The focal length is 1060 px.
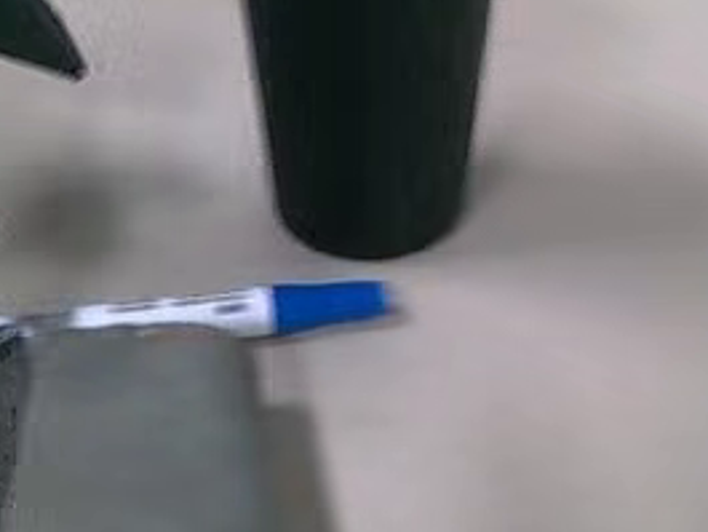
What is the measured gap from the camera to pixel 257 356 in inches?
11.15

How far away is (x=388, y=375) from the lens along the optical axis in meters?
0.279

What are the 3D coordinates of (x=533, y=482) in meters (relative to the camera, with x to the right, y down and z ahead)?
(0.042, 0.051, 0.251)

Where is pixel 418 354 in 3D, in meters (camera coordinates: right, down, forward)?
(0.017, 0.024, 0.286)

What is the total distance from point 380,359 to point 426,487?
4.6 centimetres

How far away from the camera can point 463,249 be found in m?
0.323

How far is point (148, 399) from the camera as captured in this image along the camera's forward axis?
0.240m

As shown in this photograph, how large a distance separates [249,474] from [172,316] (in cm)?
7.1

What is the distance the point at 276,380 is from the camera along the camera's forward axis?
274 millimetres

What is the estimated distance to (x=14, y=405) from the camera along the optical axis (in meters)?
0.098

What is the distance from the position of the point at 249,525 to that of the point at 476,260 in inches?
5.07

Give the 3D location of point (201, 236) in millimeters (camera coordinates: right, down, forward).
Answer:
(-48, -9, 330)

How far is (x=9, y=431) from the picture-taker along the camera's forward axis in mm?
96

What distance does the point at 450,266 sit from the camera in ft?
1.042

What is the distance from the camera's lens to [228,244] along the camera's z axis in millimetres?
327
